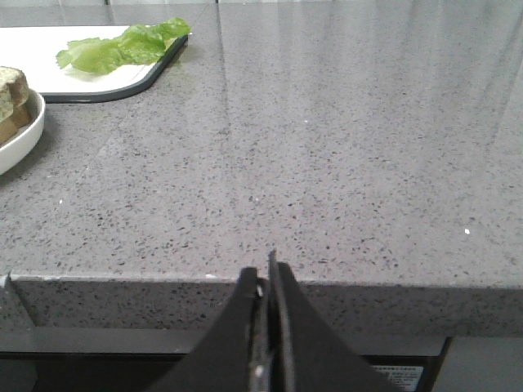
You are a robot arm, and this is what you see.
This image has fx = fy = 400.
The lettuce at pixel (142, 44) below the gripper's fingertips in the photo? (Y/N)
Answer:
N
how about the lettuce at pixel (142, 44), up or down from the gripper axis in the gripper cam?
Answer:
up
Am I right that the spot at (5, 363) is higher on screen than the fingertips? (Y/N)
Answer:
N
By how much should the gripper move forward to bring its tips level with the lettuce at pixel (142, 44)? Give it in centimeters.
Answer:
approx. 35.4 cm
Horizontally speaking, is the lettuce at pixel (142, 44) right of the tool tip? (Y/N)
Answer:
N
